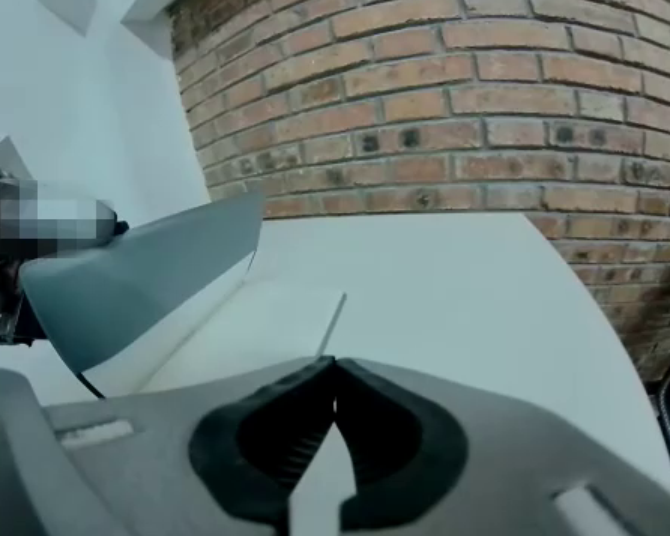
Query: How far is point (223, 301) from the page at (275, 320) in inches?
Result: I'd say 4.0 inches.
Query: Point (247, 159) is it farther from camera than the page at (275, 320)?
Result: yep
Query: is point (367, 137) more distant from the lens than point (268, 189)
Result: nope
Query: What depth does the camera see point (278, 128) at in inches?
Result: Approximately 17.4 inches.
